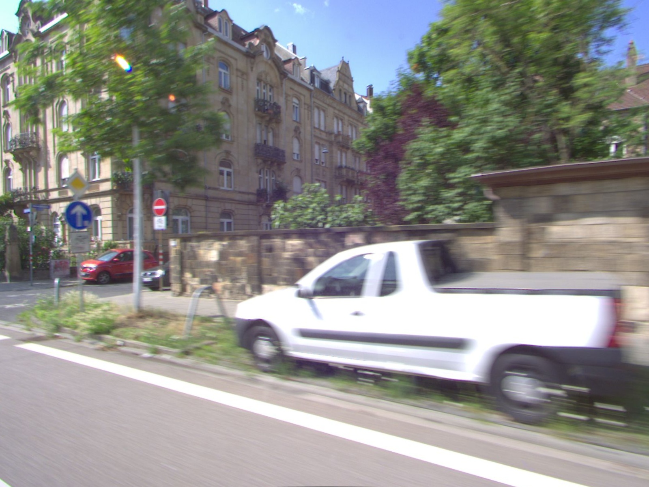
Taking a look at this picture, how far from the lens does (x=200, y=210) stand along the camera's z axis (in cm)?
2777

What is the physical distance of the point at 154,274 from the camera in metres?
14.8

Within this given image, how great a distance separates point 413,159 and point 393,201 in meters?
3.18

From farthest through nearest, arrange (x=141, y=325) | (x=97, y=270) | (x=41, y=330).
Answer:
(x=97, y=270), (x=41, y=330), (x=141, y=325)

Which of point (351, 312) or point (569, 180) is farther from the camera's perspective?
point (569, 180)

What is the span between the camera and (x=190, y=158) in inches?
296

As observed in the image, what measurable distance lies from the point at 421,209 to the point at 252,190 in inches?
934

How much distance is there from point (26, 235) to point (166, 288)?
9.59 metres

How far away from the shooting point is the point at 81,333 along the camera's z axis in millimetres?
7008

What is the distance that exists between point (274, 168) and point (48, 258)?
18614mm

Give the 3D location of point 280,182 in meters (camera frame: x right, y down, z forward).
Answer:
(-3.88, -5.09, 34.97)

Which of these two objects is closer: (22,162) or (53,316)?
(53,316)

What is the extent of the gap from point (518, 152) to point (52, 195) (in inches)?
1229

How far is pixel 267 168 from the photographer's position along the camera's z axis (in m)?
33.8

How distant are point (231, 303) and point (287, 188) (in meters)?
25.2

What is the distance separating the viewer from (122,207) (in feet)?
80.2

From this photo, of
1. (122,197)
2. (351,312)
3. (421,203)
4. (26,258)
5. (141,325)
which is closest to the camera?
(351,312)

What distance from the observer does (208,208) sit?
2846 cm

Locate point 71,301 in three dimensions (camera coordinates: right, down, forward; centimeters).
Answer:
(-609, 135, 959)

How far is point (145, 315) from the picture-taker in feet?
25.3

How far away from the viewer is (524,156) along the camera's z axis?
9.63m

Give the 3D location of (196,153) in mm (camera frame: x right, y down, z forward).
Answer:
(-2400, -1615, 7487)
